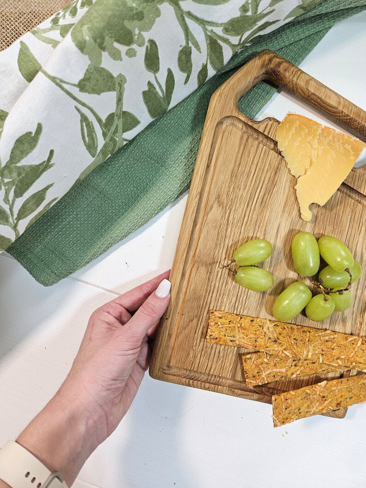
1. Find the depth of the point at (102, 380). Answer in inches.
14.3 in.
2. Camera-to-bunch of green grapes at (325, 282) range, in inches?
15.0 in.
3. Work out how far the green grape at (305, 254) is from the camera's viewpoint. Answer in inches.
14.8 in.
